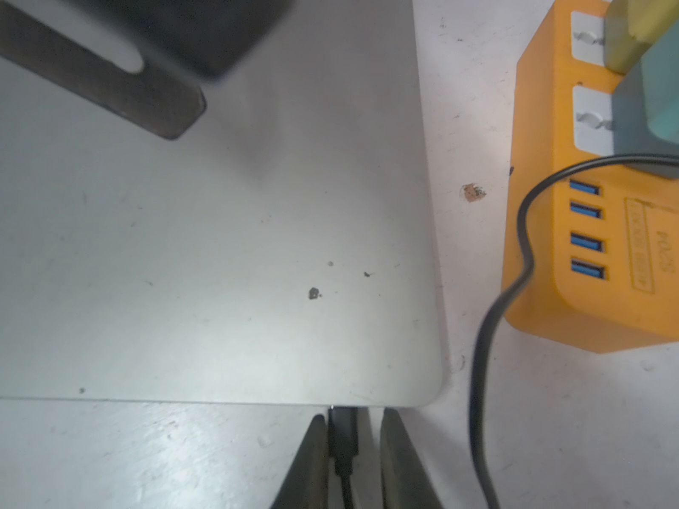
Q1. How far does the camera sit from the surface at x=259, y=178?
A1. 12.0 centimeters

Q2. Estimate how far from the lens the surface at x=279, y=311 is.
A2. 10.1 centimeters

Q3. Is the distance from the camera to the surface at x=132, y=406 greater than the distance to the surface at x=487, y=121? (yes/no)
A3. no

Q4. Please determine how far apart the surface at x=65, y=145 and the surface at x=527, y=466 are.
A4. 21.1 centimeters

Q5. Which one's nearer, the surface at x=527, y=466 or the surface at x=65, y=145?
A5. the surface at x=527, y=466

